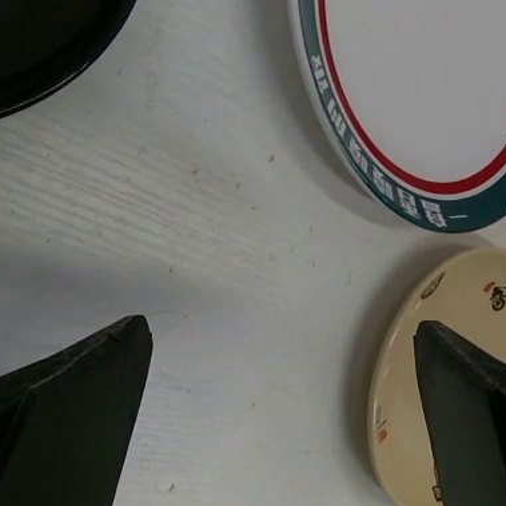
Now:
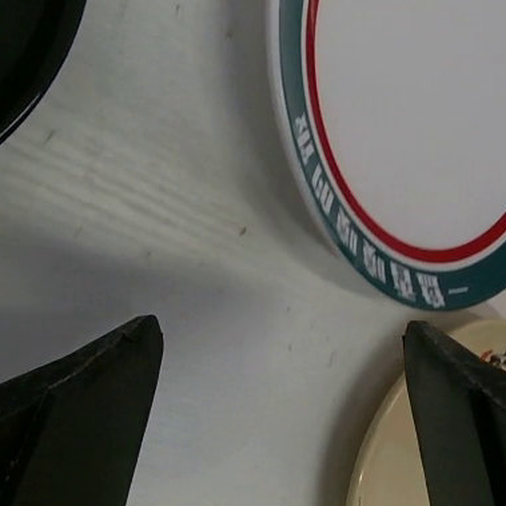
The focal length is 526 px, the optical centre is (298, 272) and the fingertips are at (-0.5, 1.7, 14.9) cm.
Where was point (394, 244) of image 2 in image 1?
[400, 174]
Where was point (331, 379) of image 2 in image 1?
[351, 295]
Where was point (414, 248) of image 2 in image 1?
[418, 179]
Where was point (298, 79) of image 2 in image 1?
[313, 25]
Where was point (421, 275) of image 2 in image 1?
[424, 201]
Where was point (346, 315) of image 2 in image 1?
[361, 238]
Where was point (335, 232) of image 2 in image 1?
[348, 153]
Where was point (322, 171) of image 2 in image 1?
[335, 104]
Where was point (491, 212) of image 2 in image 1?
[488, 152]
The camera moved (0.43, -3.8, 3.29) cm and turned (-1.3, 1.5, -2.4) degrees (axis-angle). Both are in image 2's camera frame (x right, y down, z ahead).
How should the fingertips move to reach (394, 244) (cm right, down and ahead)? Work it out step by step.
Match in image 1: (400, 174)
Lens distortion: small
With the camera's turn undone = (400, 174) rotated by (1.3, -1.5, 2.4) degrees = (390, 166)
Parallax in y = 166 - 244 = -78 px
Pixels from centre = 166 - 272 = -106 px
Depth = (focal length * move down - pixels from centre * move ahead) / parallax = (526 * (-3.8) - (-106) * 3.29) / (-78) = (-1998.8 - (-348.74)) / (-78) = -1650.06 / (-78) = 21.2 cm
Right of the camera = (x - centre x) * depth / focal length = (394 - 298) * 21.2 / 526 = 3.9 cm
Down from the camera = (y - centre y) * depth / focal length = (244 - 272) * 21.2 / 526 = -1.1 cm
From the fingertips = (right, down, depth) - fingertips = (3.9, -1.1, 21.2) - (-0.5, 1.7, 14.9) = (4.4, -2.8, 6.3) cm
Is that point where the fingertips would close? no
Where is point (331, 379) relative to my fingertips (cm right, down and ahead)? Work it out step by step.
Match in image 1: (351, 295)
Lens distortion: small
With the camera's turn undone = (351, 295) rotated by (1.3, -1.5, 2.4) degrees = (336, 285)
Parallax in y = 285 - 379 = -94 px
Pixels from centre = 285 - 272 = 13 px
Depth = (focal length * move down - pixels from centre * move ahead) / parallax = (526 * (-3.8) - 13 * 3.29) / (-94) = (-1998.8 - 42.77) / (-94) = -2041.57 / (-94) = 21.7 cm
Right of the camera = (x - centre x) * depth / focal length = (331 - 298) * 21.7 / 526 = 1.4 cm
Down from the camera = (y - centre y) * depth / focal length = (379 - 272) * 21.7 / 526 = 4.4 cm
From the fingertips = (right, down, depth) - fingertips = (1.4, 4.4, 21.7) - (-0.5, 1.7, 14.9) = (1.9, 2.7, 6.8) cm
Is that point where the fingertips would close? no
